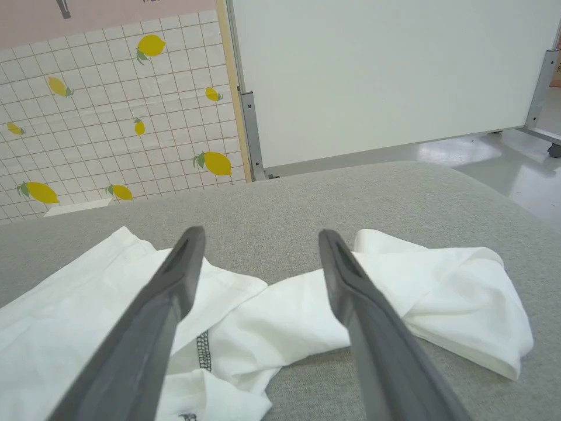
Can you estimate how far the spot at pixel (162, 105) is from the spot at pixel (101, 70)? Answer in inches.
7.0
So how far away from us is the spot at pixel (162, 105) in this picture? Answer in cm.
80.8
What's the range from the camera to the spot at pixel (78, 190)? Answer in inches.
35.1
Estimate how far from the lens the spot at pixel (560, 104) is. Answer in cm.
166.0
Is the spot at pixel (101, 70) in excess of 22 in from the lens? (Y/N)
Y
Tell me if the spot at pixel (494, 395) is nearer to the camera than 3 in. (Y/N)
N
